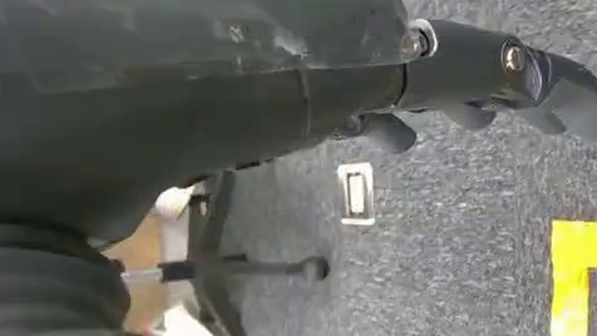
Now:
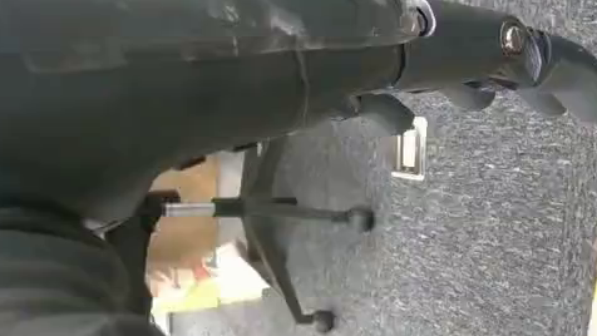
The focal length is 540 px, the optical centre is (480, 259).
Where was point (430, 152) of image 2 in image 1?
[378, 196]
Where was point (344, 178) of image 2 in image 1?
[293, 231]
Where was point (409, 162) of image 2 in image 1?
[358, 207]
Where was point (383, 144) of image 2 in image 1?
[330, 193]
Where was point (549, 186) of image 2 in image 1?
[497, 217]
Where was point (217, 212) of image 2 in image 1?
[165, 277]
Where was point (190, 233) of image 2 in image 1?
[138, 301]
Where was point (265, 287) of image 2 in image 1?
out of view
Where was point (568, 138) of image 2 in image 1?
[509, 170]
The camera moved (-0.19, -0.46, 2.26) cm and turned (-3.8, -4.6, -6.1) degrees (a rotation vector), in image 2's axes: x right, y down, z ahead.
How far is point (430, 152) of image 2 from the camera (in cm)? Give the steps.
In image 1: (378, 196)
Lens distortion: small
With the camera's turn undone = (378, 196) rotated by (3.8, 4.6, 6.1) degrees = (431, 152)
Disparity in x = 431 - 430 = 1 px, too small to triangulate
Depth ≈ 105.5 cm
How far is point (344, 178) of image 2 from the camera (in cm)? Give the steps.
In image 1: (293, 231)
Lens distortion: small
With the camera's turn undone = (293, 231) rotated by (3.8, 4.6, 6.1) degrees = (345, 179)
Disparity in x = 345 - 344 = 1 px, too small to triangulate
Depth ≈ 132.8 cm
